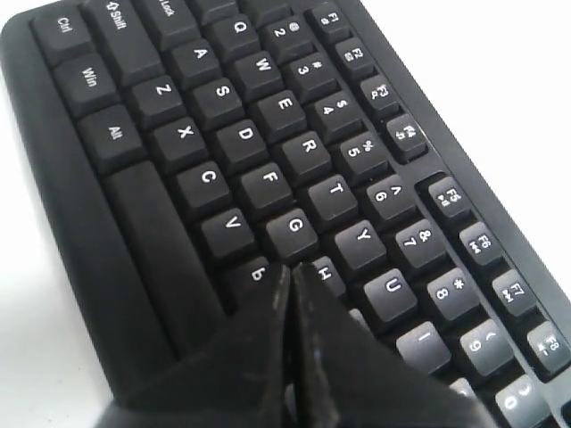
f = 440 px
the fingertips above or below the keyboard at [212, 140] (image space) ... below
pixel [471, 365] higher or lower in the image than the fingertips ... lower
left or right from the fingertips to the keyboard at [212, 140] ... left
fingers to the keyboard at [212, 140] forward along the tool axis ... 2.1 in
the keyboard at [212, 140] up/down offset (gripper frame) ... up 1.5 in
